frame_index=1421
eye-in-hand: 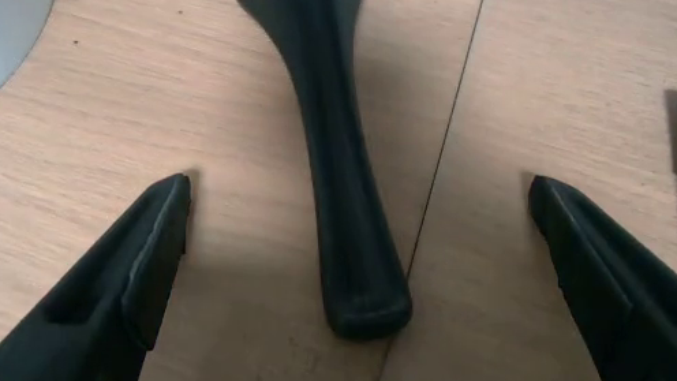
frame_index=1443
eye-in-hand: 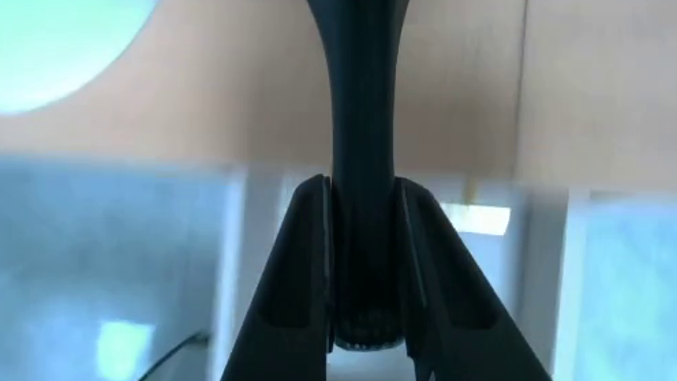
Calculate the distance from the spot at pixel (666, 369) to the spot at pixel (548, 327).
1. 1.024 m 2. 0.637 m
2
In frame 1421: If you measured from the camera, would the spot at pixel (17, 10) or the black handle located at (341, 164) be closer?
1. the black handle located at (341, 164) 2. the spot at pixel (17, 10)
1
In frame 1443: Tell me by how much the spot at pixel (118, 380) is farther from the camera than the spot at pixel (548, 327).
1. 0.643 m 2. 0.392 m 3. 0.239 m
1
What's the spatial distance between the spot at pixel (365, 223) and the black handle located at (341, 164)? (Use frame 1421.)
0.018 m
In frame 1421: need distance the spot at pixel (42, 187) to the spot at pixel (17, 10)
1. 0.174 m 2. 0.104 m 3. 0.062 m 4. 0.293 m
3
